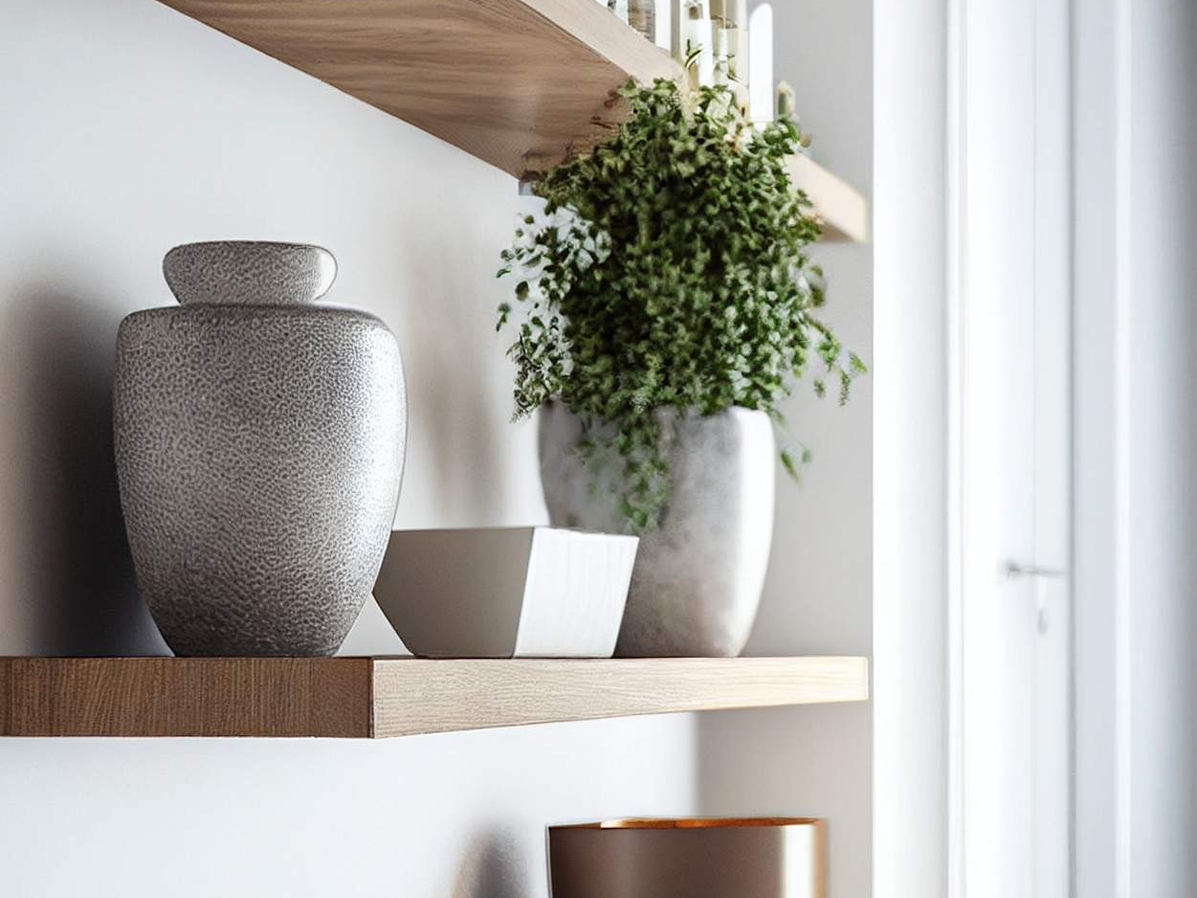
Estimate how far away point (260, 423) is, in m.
1.317
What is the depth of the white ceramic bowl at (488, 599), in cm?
157.8
